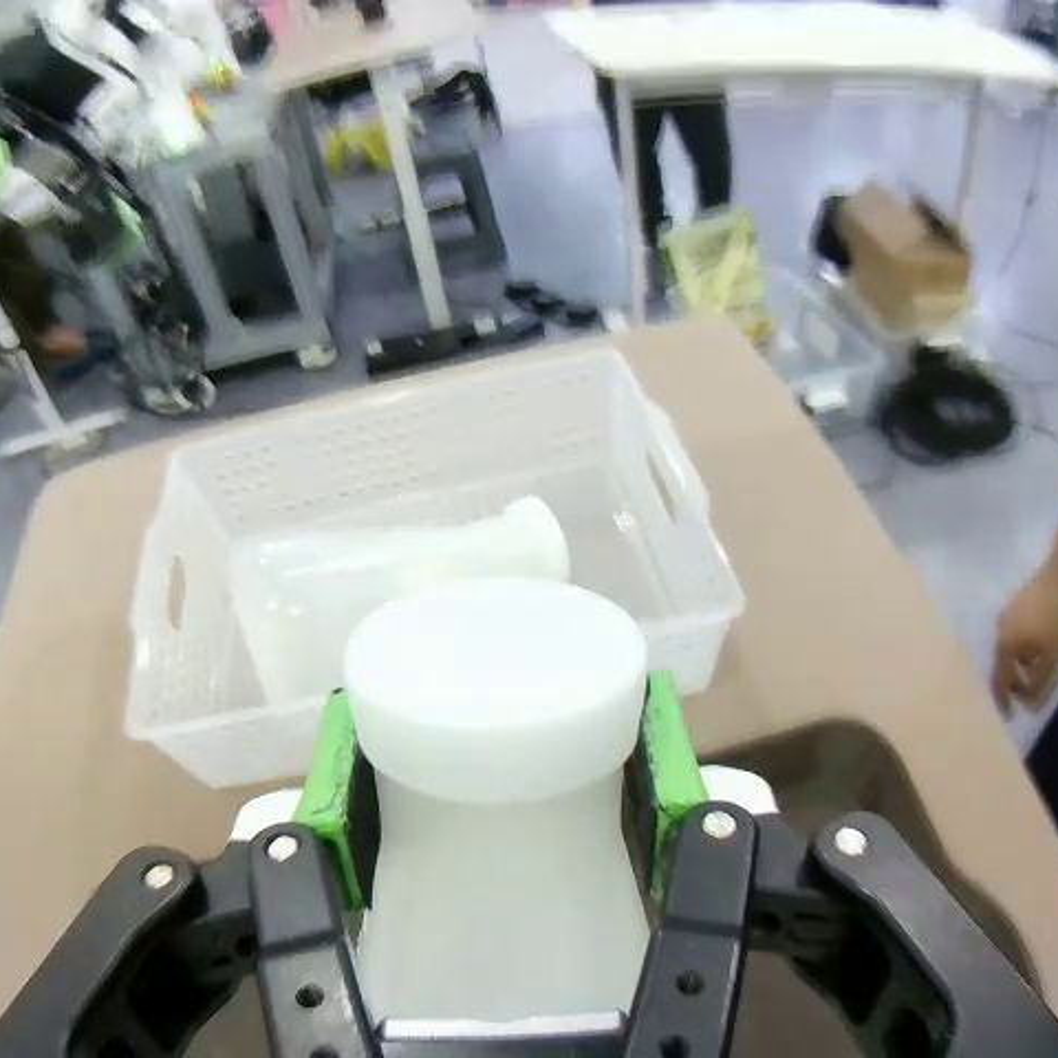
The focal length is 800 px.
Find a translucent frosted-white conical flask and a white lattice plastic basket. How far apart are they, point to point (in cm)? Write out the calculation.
Translucent frosted-white conical flask: pixel (497, 688), depth: about 11.8 cm
White lattice plastic basket: pixel (433, 450), depth: about 55.3 cm
Difference in the image plane: about 9.7 cm
Depth difference = 55.3 - 11.8 = 43.5 cm
Straight-line distance = sqrt(difference in the image plane^2 + depth difference^2) = sqrt(9.7^2 + 43.5^2) = 44.6 cm
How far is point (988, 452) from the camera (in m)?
1.55
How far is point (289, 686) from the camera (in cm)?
44.9
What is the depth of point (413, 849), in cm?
12.2
